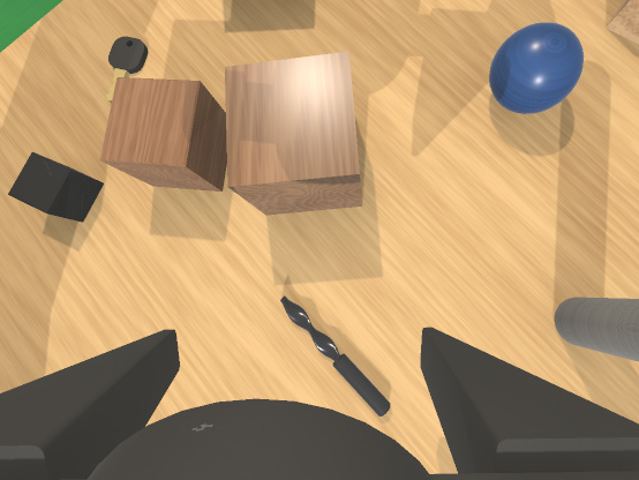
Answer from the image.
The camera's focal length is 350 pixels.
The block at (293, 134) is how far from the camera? About 0.142 m.
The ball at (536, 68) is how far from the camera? About 0.148 m.
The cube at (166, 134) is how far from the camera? About 0.162 m.
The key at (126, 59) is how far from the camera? About 0.216 m.
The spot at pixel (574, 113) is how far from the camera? About 0.178 m.
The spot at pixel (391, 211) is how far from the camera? About 0.184 m.
